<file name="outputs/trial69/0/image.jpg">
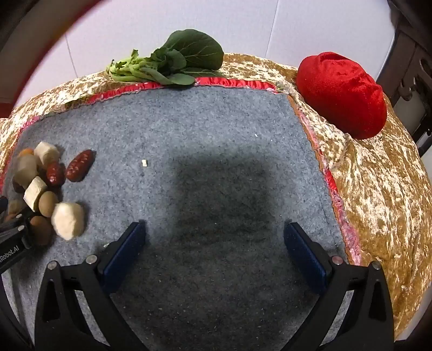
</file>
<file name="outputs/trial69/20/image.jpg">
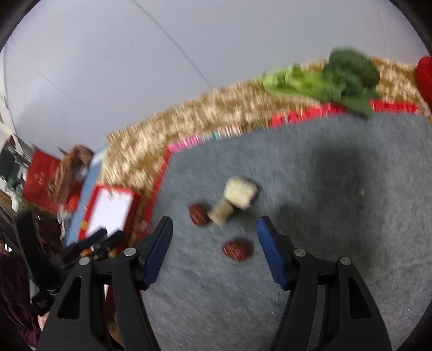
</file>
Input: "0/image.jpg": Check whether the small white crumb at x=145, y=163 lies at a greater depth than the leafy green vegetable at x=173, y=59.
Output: No
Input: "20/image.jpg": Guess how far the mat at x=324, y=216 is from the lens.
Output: Around 12.1 cm
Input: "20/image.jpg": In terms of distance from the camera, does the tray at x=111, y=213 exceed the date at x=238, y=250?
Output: Yes
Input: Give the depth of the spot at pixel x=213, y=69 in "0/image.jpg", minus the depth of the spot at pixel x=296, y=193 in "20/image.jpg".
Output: 3.6 cm
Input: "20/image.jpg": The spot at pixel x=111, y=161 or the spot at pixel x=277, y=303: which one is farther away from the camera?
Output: The spot at pixel x=111, y=161
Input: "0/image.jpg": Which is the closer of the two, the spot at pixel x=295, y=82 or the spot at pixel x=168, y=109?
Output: The spot at pixel x=168, y=109
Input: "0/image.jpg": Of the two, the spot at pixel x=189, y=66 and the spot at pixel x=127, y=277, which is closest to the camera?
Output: The spot at pixel x=127, y=277
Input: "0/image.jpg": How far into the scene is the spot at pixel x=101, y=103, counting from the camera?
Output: Around 14.4 cm
